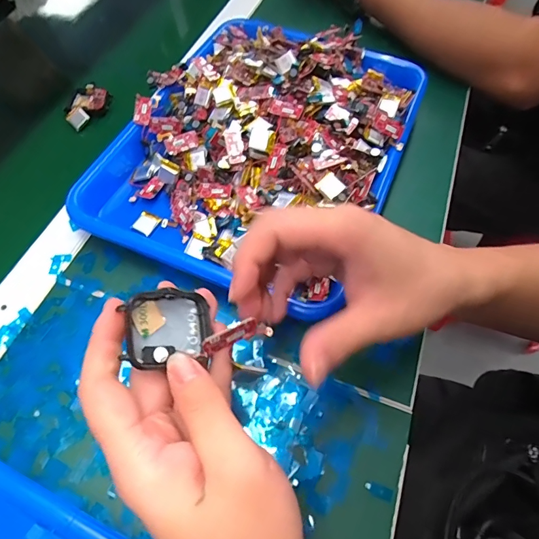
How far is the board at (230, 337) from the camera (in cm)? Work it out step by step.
Edge pixels: (202, 350), (257, 323)
Real span ≈ 3.1 cm
Apparent span = √((257 - 202)² + (350 - 323)²) = 61 px
Focal length ≈ 390 px
Depth = focal length × real span / apparent span = 390 × 3.1 / 61 = 19.8 cm
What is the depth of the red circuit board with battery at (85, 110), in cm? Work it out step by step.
Edge pixels: (66, 120), (108, 91)
Real span ≈ 5.7 cm
Apparent span = √((108 - 66)² + (120 - 91)²) = 51 px
Depth = focal length × real span / apparent span = 390 × 5.7 / 51 = 43.6 cm
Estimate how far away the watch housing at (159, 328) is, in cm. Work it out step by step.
Edge pixels: (125, 330), (213, 330)
Real span ≈ 4.5 cm
Apparent span = 213 - 125 = 88 px
Depth = focal length × real span / apparent span = 390 × 4.5 / 88 = 19.9 cm
